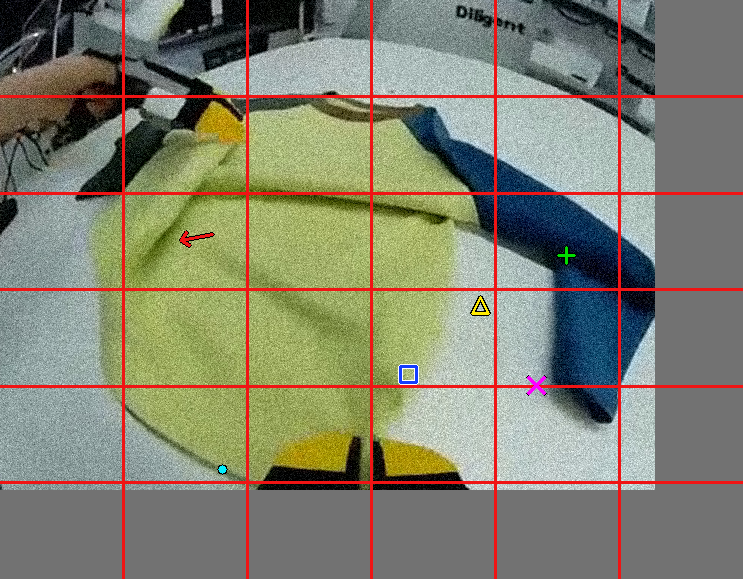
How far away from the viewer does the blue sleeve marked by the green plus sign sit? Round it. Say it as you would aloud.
seventeen centimetres
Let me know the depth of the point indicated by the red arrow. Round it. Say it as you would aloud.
twenty centimetres
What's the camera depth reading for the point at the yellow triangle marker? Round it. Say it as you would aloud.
sixteen centimetres
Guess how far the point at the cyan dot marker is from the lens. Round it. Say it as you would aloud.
ten centimetres
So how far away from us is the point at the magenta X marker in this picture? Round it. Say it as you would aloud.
twelve centimetres
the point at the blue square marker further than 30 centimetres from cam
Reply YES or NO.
NO
